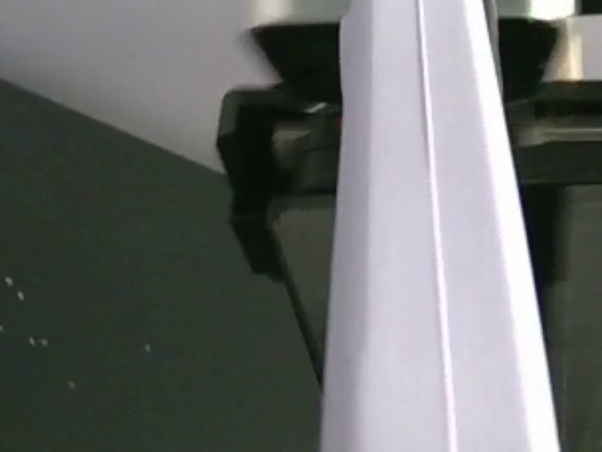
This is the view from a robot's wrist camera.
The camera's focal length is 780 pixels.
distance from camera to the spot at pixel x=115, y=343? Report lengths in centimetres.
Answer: approx. 51.6 cm
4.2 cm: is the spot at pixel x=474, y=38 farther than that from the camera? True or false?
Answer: true
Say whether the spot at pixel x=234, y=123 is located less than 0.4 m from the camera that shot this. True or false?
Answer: true
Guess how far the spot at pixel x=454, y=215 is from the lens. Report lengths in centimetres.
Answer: approx. 7.1 cm
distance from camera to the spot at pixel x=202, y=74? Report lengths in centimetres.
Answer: approx. 74.7 cm
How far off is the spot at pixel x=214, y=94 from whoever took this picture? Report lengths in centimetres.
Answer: approx. 75.4 cm
